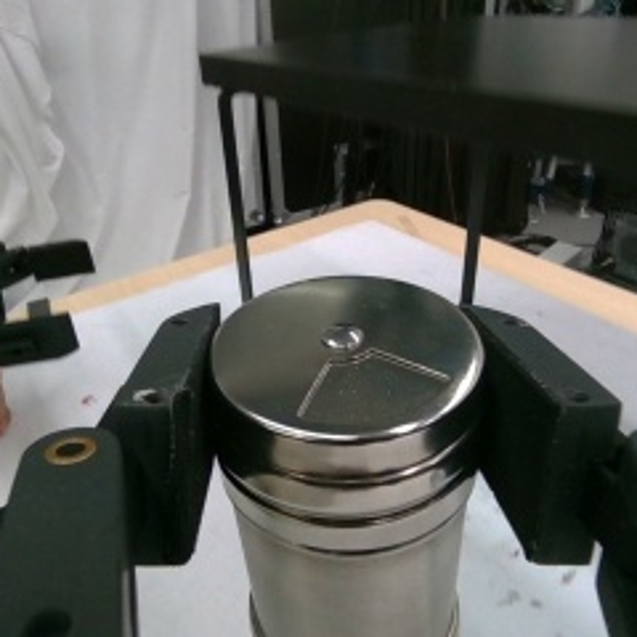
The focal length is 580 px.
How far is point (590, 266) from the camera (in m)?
1.616
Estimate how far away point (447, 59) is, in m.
0.212
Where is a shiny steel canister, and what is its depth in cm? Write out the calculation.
Pixel: (346, 354)
Edge pixels: (221, 456), (468, 456)
Size in pixels = 468 - 221 = 247 px
Actual size ≈ 3.4 cm
Distance = focal length * actual size / size in pixels = 580 * 3.4 / 247 = 8.0 cm
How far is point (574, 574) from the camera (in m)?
0.267
